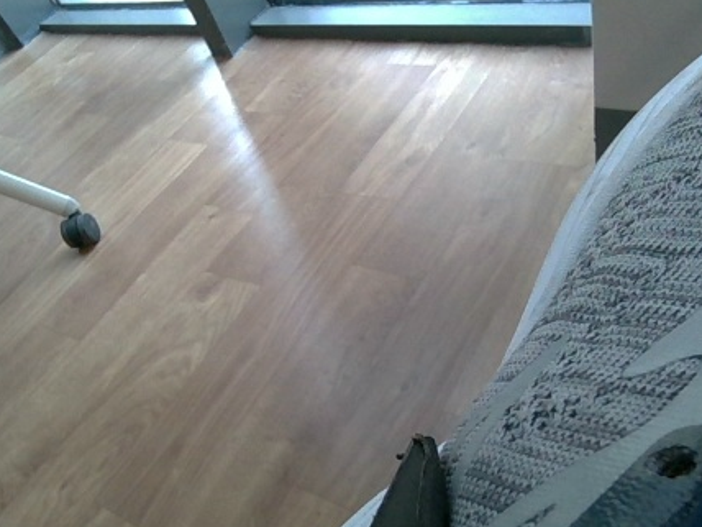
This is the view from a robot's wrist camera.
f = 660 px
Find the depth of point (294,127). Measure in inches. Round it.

Approximately 49 in.

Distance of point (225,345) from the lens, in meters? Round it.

Its depth is about 0.88 m.

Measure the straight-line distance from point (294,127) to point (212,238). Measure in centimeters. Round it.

Around 30 cm.

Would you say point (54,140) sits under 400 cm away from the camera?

Yes.

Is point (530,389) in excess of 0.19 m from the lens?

No.

